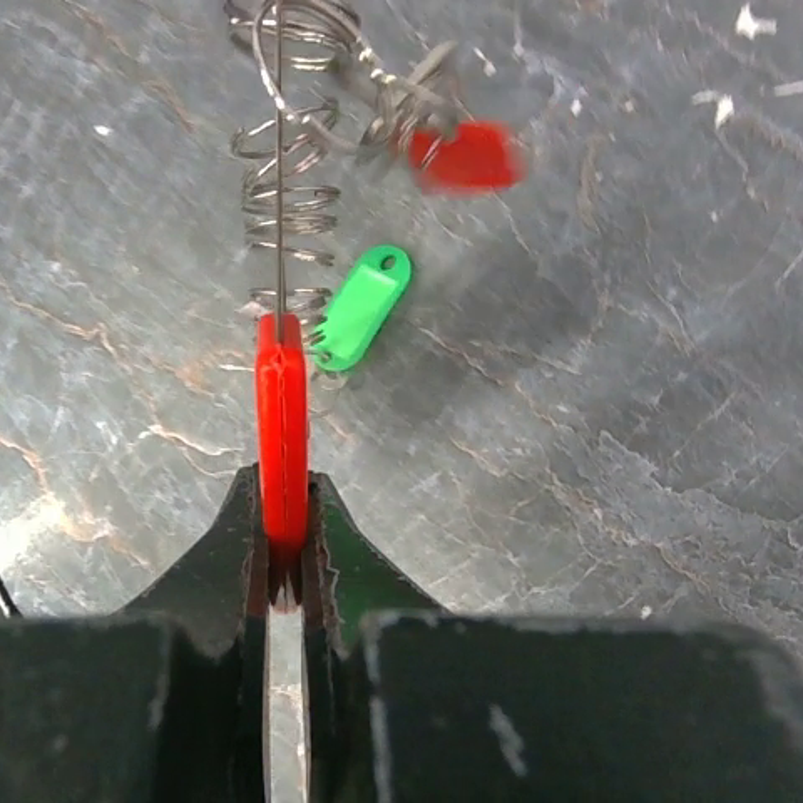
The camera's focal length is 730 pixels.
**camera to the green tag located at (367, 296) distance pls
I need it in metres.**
0.248 m

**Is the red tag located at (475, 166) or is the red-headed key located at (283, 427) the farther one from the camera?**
the red tag

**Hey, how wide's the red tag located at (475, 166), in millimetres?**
23 mm

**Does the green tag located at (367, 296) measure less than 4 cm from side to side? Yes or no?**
yes

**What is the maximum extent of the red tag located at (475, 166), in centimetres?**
3.6 cm

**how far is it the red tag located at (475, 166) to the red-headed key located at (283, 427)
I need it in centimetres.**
17.7 cm

